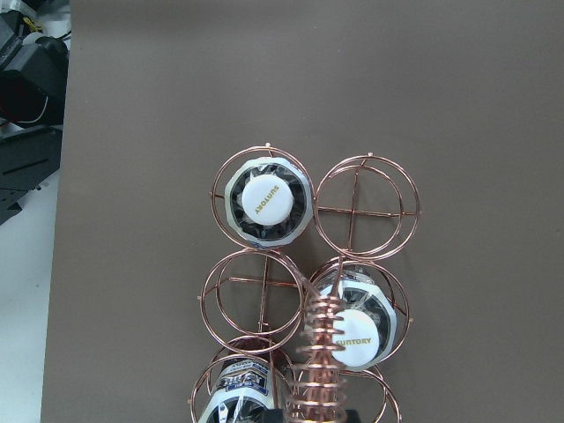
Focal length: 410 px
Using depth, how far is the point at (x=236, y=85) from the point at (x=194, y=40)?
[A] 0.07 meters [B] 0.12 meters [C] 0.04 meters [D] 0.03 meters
A
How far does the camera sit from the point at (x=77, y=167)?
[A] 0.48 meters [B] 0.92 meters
A
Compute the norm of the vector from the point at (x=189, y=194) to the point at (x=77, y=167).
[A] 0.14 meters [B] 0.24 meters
A
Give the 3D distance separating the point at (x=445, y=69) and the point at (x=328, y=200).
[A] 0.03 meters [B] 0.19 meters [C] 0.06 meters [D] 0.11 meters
B
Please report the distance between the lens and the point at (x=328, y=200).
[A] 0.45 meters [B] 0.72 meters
A
